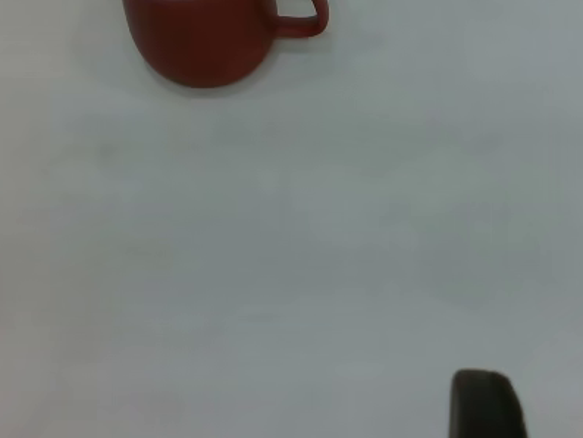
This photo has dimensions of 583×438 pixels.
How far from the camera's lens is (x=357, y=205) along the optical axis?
17.16 inches

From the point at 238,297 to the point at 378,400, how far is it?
0.080m

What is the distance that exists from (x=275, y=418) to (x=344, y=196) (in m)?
0.113

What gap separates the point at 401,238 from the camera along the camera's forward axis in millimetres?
426

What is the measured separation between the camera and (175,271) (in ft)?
1.408

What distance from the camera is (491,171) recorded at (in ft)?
1.440

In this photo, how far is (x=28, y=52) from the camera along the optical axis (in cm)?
49.4

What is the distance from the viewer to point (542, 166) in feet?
1.437

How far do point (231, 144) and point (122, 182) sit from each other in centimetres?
5.8

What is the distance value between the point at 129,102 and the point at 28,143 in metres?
0.056

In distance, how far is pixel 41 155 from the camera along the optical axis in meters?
0.465

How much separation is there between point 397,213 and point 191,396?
0.422 feet

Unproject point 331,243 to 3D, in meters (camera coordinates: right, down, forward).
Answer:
(0.019, 0.012, 0.428)

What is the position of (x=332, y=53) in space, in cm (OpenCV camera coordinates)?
(2.2, -8.9, 47.6)

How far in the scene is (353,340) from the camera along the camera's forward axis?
0.406m

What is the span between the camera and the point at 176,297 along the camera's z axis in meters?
0.423

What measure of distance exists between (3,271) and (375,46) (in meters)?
0.221

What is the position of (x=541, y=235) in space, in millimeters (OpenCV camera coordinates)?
(119, 8, 422)
